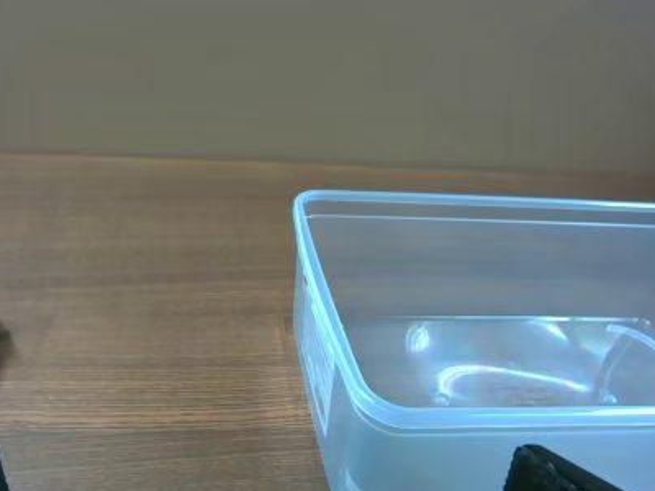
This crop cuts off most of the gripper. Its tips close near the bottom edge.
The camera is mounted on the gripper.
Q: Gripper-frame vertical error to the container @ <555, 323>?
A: 13.3 cm down
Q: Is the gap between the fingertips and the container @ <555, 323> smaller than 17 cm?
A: Nope
